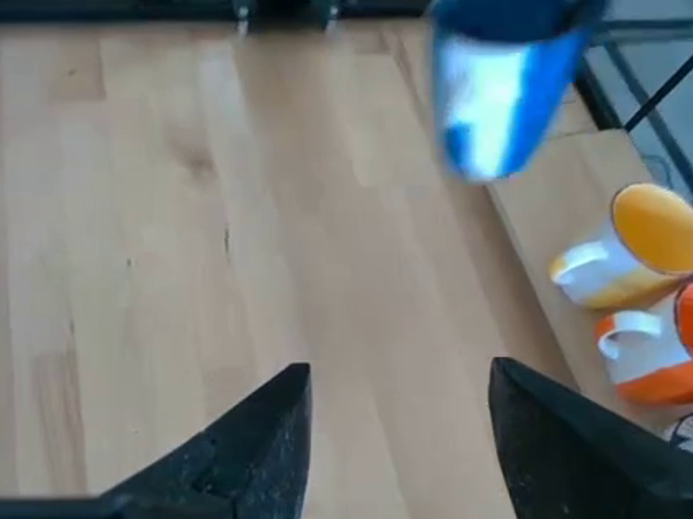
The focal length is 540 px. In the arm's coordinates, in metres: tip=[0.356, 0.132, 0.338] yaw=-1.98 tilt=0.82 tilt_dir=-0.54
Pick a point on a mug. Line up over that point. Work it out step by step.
Mug: pixel (645, 250)
Spot straight below the gripper: (301, 513)
Gap right in the picture: about 0.258 m
Gap up in the picture: about 0.190 m
Picture right, in the arm's axes = (cos(yaw), sin(yaw)) = (cos(-1.98), sin(-1.98)) = (-0.398, -0.917)
Picture up, in the arm's axes = (-sin(yaw), cos(yaw)) = (0.917, -0.398)
Move = gap right * picture right + gap up * picture up = 0.258 * (-0.398, -0.917) + 0.190 * (0.917, -0.398) = (0.072, -0.312) m
New position = tip + move = (0.356, 0.132) + (0.072, -0.312) = (0.428, -0.180) m
Length of the move = sqrt(0.072^2 + (-0.312)^2) = 0.320 m
Lined up before moving (within 0.02 m)? 0.320 >= 0.02, so no
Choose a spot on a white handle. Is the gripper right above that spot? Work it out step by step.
White handle: pixel (632, 323)
Spot straight below the gripper: (301, 513)
Gap right in the picture: about 0.238 m
Gap up in the picture: about 0.130 m
Picture right, in the arm's axes = (cos(yaw), sin(yaw)) = (cos(-1.98), sin(-1.98)) = (-0.398, -0.917)
Picture up, in the arm's axes = (-sin(yaw), cos(yaw)) = (0.917, -0.398)
Move = gap right * picture right + gap up * picture up = 0.238 * (-0.398, -0.917) + 0.130 * (0.917, -0.398) = (0.024, -0.270) m
New position = tip + move = (0.356, 0.132) + (0.024, -0.270) = (0.380, -0.138) m
Length of the move = sqrt(0.024^2 + (-0.270)^2) = 0.271 m
Lined up (within 0.02 m)? 0.271 >= 0.02, so no
